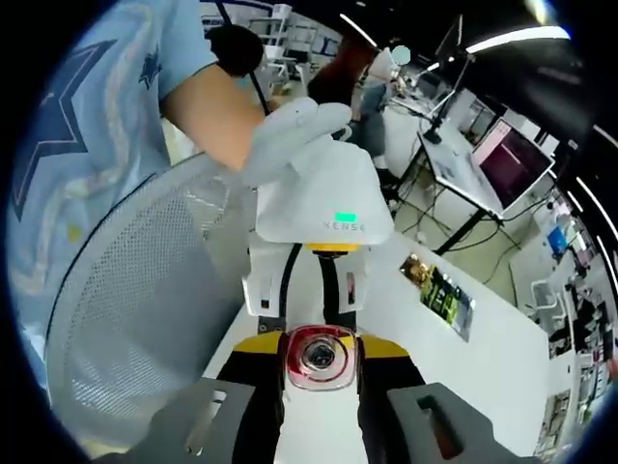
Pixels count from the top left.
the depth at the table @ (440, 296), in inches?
About 13.8 in
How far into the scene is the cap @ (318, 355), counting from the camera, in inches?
About 3.7 in
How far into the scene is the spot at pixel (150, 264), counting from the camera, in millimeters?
About 160 mm
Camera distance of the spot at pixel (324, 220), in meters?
About 0.081 m
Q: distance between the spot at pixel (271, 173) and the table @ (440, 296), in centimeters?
About 39.9 cm
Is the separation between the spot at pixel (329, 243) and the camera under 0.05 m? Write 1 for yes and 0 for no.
0
